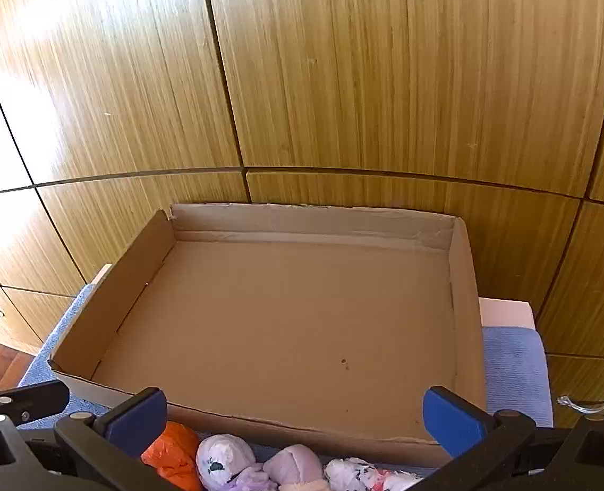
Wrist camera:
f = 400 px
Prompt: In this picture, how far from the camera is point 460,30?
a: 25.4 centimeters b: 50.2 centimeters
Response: a: 25.4 centimeters

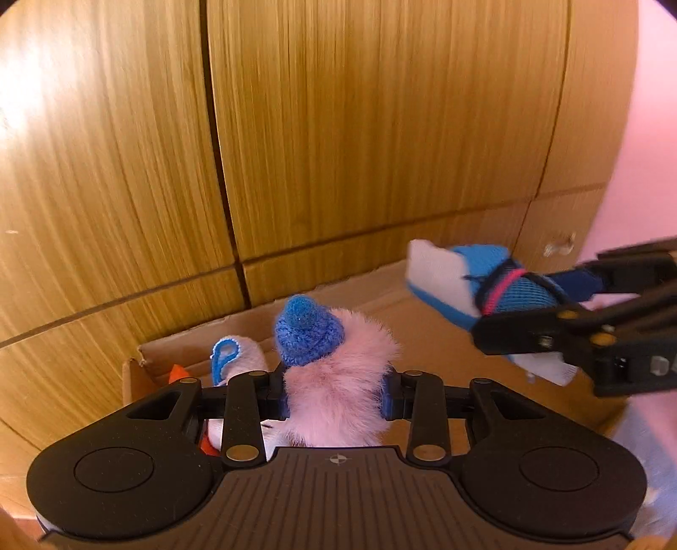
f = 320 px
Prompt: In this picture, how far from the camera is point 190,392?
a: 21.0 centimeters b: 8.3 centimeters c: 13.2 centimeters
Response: b: 8.3 centimeters

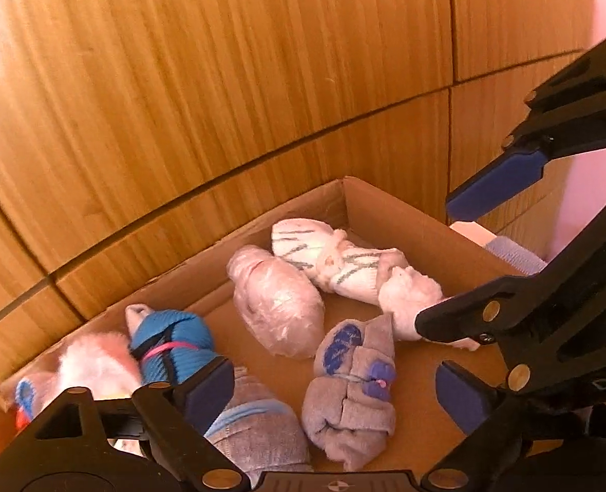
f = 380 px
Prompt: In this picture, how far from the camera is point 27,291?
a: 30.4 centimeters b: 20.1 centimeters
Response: b: 20.1 centimeters

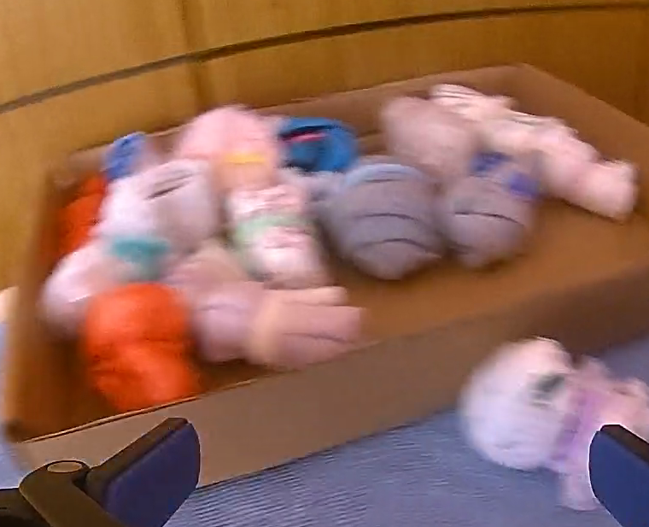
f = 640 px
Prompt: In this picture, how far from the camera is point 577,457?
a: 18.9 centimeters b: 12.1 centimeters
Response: a: 18.9 centimeters

